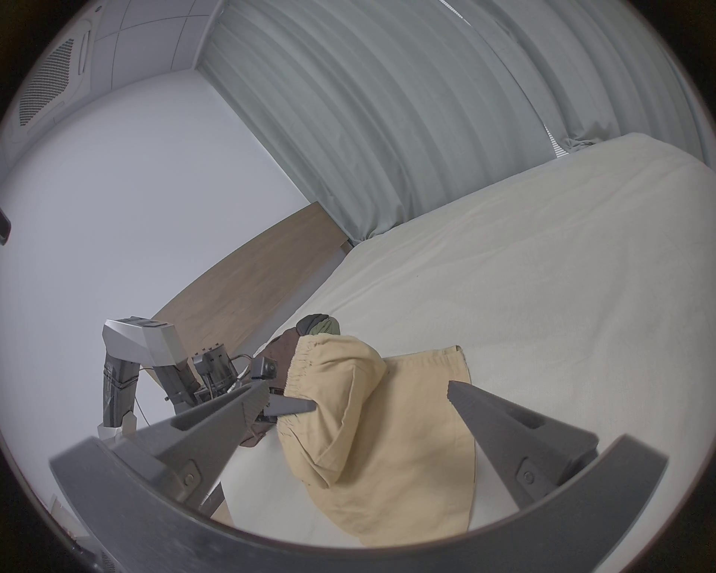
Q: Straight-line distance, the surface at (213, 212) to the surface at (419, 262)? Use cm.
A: approximately 118.9 cm
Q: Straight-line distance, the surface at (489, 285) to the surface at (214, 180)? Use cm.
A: approximately 152.5 cm
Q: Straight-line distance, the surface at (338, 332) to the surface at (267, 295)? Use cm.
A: approximately 64.8 cm
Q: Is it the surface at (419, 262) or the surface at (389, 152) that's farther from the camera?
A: the surface at (389, 152)
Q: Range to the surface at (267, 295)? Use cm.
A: approximately 102.4 cm
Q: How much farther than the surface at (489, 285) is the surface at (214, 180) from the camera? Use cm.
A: approximately 65.3 cm
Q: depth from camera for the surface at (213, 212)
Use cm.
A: approximately 96.3 cm
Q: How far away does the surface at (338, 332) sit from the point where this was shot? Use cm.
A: approximately 56.2 cm
